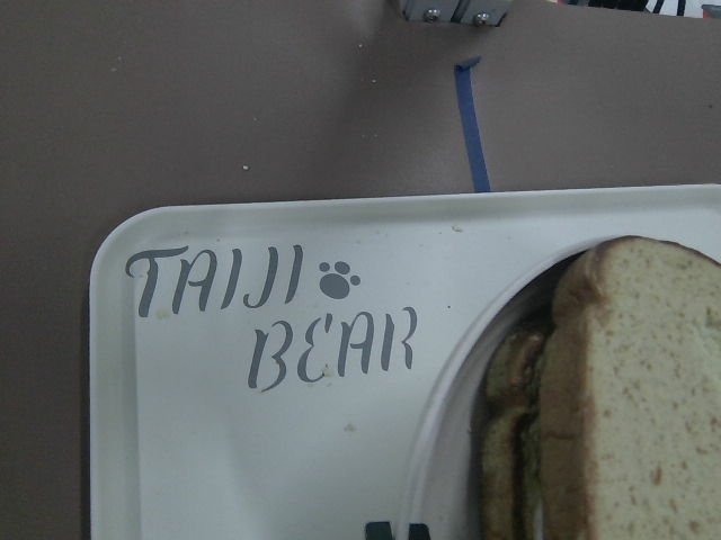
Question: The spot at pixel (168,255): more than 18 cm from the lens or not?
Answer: yes

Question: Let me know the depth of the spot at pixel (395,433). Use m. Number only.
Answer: 0.243

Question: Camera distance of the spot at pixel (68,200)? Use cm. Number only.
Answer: 24.5

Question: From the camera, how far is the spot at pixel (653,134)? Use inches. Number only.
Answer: 13.5

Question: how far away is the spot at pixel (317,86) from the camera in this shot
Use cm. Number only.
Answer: 29.6

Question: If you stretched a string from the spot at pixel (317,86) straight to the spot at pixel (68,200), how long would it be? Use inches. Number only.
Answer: 5.6

